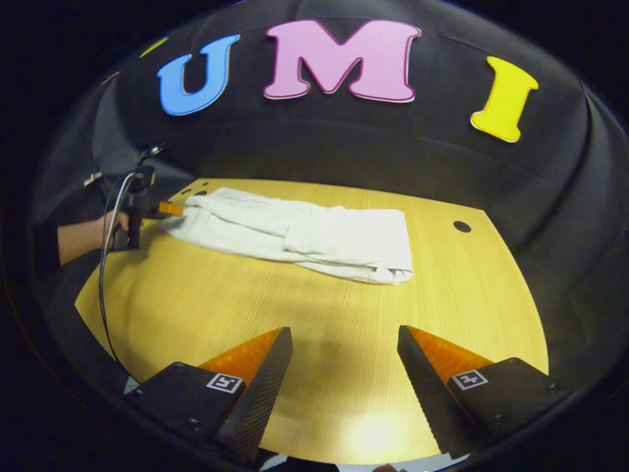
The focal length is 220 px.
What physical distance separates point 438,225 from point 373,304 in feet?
1.124

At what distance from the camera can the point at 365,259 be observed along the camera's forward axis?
39.0 cm

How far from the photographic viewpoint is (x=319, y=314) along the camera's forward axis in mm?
326

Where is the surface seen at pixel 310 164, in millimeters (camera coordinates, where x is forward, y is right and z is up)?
(627, -16, 257)

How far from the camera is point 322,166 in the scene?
2.045ft

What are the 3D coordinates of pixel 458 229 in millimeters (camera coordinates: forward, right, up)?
(487, 404, 25)

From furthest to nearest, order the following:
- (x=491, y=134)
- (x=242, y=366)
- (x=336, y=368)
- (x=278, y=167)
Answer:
(x=278, y=167) → (x=491, y=134) → (x=336, y=368) → (x=242, y=366)

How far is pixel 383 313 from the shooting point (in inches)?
12.46

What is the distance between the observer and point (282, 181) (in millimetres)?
721

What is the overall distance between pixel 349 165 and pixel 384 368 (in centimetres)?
58.3

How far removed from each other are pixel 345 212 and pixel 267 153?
0.351 metres

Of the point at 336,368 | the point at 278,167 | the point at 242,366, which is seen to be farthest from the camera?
the point at 278,167

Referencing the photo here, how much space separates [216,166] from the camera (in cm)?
71.6

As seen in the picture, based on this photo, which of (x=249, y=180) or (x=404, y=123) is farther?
(x=249, y=180)

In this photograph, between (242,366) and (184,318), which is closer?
(242,366)

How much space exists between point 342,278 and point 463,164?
20.11 inches

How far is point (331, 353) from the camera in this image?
26.5cm

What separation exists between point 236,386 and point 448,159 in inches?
26.21

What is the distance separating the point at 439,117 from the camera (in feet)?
1.241

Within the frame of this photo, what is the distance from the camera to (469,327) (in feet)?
0.851

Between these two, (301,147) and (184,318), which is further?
(301,147)

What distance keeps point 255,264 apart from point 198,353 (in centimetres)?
23.9

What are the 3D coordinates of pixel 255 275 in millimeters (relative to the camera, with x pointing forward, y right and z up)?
(404, -120, -88)
